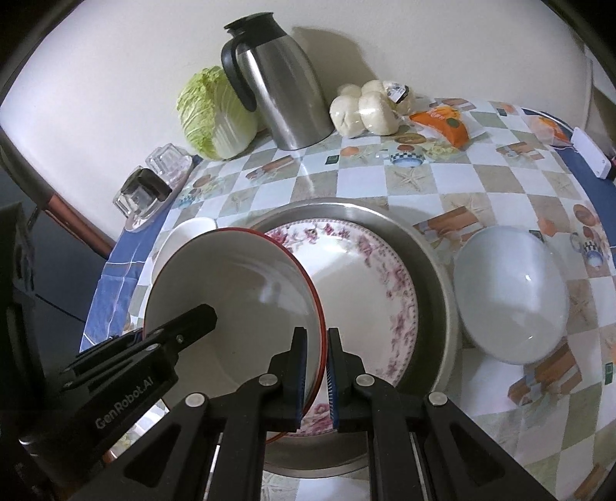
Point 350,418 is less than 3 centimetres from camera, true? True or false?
false

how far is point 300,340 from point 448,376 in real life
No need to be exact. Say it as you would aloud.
ten centimetres

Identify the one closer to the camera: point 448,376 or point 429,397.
point 429,397

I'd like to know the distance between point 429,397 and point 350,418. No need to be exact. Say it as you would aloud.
three centimetres

